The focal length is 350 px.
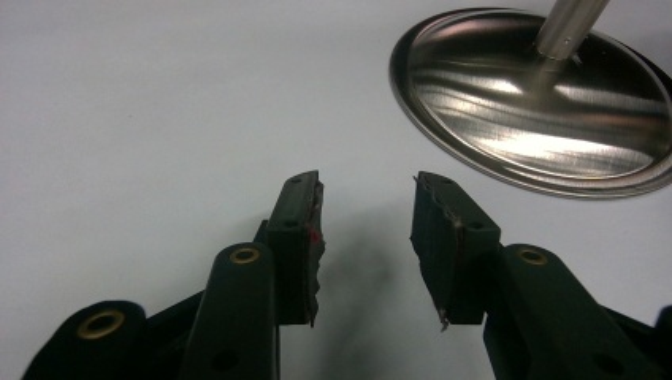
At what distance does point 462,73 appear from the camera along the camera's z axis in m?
0.17

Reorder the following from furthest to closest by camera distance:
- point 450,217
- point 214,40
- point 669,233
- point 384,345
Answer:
1. point 214,40
2. point 669,233
3. point 384,345
4. point 450,217

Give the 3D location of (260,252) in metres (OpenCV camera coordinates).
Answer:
(-0.015, 0.012, 0.067)

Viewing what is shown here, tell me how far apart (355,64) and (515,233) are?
119mm

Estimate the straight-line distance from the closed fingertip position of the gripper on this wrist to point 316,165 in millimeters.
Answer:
41

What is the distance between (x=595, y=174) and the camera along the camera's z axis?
0.14 metres

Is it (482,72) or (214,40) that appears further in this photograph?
(214,40)

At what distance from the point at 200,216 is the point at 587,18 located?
0.18m

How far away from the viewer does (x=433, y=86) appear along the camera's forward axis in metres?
0.17

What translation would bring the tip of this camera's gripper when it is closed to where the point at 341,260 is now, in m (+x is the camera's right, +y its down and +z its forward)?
(-0.003, 0.029, 0.014)

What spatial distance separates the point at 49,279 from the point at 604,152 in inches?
8.72

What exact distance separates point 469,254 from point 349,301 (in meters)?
0.06

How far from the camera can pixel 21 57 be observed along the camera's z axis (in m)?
0.18

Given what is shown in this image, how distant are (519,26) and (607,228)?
0.410 feet

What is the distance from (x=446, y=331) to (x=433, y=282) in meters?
0.04

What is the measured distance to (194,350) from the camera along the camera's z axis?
1.78 inches

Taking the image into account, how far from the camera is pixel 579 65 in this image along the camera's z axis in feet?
0.55

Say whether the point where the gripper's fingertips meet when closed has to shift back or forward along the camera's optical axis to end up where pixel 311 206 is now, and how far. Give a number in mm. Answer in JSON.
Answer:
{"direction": "back", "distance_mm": 29}

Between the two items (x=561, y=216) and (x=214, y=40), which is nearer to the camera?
(x=561, y=216)

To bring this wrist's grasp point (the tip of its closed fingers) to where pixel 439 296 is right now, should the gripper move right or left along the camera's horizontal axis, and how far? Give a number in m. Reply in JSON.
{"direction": "right", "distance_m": 0.019}

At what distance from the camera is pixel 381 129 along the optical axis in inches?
6.29

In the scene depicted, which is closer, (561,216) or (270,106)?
(561,216)

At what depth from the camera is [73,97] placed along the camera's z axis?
16.7cm

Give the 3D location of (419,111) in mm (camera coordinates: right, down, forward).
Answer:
(39, -37, 163)

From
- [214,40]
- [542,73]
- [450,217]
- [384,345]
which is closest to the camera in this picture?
[450,217]

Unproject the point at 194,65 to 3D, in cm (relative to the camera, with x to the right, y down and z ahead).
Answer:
(-7.6, -6.7, 18.4)

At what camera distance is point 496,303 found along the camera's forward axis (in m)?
0.06
